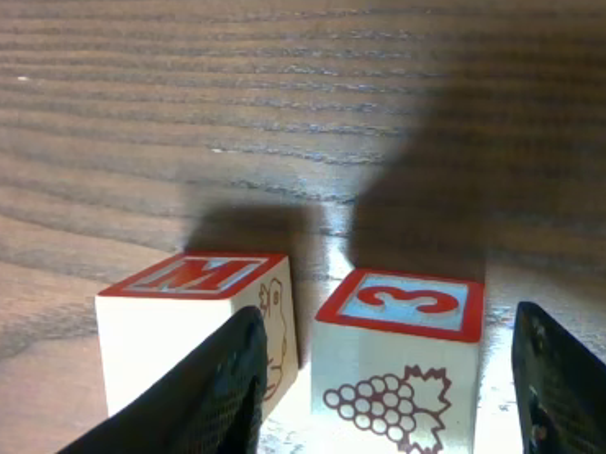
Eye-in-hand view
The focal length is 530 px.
Distance of the block at pixel x=397, y=325 from the gripper fingertips? Answer: approximately 0.006 m
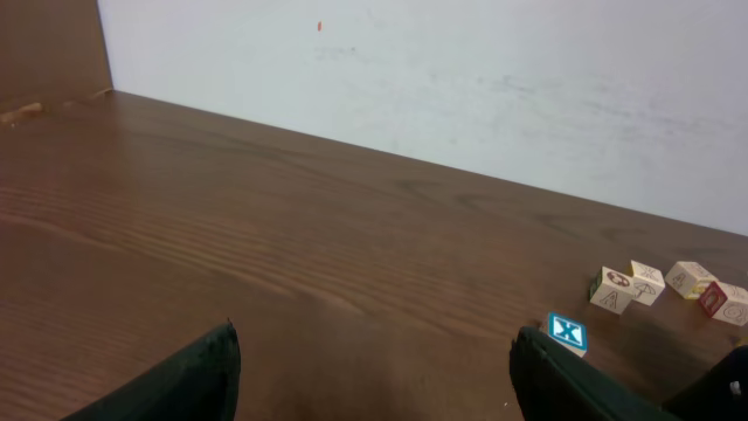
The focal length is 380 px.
Distance of the blue-faced cube at pixel x=567, y=331 from the gripper fingertips? Answer: approximately 0.264 m
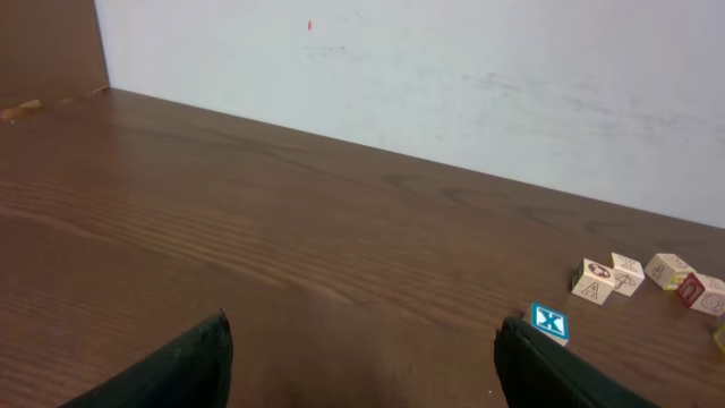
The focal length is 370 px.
Distance of the blue-faced cube at pixel x=547, y=319 from the gripper fingertips? Answer: approximately 0.265 m
